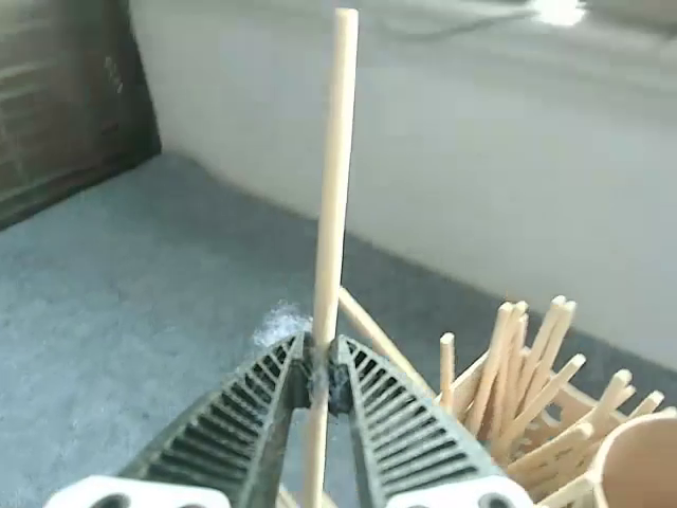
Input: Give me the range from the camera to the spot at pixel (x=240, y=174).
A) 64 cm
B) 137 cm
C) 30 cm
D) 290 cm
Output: A) 64 cm
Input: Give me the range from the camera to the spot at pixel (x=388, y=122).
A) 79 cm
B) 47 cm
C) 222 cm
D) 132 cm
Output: B) 47 cm
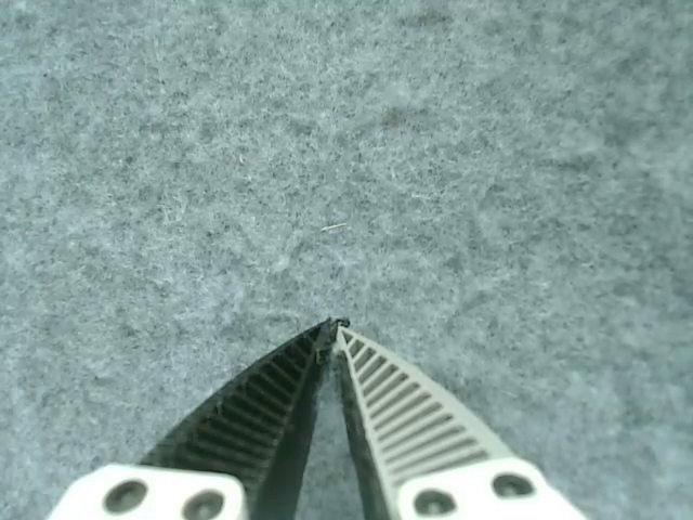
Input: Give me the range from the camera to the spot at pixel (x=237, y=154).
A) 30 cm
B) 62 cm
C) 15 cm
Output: C) 15 cm
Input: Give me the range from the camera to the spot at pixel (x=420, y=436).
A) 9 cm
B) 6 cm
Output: A) 9 cm
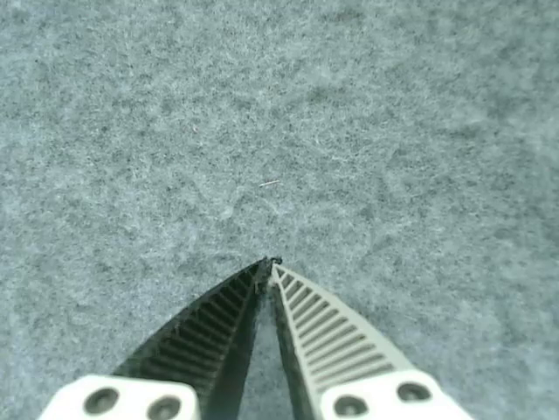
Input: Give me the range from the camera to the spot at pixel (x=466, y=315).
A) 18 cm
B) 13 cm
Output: B) 13 cm
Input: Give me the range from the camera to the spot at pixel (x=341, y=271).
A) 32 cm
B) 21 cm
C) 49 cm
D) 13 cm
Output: D) 13 cm
